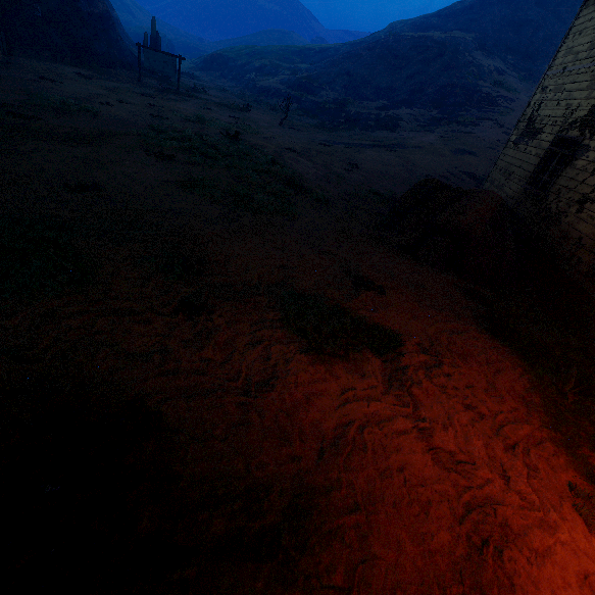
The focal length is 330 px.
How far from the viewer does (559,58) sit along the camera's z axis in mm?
10159

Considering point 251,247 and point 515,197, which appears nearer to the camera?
point 251,247

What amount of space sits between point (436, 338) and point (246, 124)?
55.3 ft

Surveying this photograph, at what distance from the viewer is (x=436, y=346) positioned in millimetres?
4976

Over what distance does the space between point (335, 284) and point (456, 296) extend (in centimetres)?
273

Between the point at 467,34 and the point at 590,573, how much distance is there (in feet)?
162

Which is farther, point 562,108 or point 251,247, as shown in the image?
point 562,108

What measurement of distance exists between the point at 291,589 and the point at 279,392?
1.59 meters

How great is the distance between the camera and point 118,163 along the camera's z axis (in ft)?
26.2

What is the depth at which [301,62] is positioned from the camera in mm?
49925

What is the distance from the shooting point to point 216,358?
367 centimetres

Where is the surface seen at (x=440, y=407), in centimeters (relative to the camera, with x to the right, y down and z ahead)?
(170, 131, 396)

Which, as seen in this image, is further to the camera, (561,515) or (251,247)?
(251,247)

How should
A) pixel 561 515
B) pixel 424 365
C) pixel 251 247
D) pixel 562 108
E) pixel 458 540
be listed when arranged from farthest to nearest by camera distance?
pixel 562 108, pixel 251 247, pixel 424 365, pixel 561 515, pixel 458 540

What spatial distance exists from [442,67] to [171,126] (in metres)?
30.8

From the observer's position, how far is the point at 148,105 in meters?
15.0

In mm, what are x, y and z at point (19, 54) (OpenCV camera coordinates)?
(-14543, -12728, 16534)

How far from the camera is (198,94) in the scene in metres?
25.0

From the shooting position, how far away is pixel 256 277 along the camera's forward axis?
5305 mm

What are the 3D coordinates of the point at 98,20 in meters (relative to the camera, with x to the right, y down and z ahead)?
(-14.17, -19.68, 22.45)

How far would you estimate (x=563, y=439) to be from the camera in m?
4.05

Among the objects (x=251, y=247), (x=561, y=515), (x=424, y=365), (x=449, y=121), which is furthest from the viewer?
(x=449, y=121)

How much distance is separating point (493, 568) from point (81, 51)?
28981 millimetres
